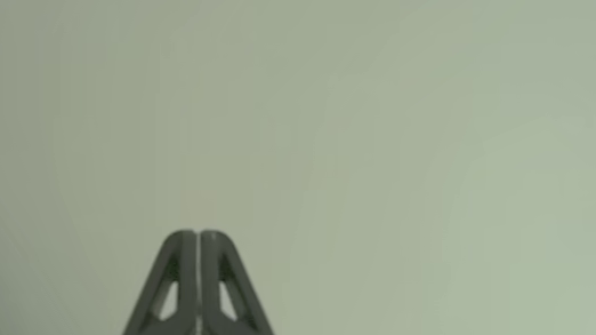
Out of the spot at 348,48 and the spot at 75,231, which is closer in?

spot at 348,48

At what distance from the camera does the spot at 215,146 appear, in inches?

24.5

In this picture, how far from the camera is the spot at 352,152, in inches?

25.1

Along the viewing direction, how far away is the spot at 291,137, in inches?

24.5

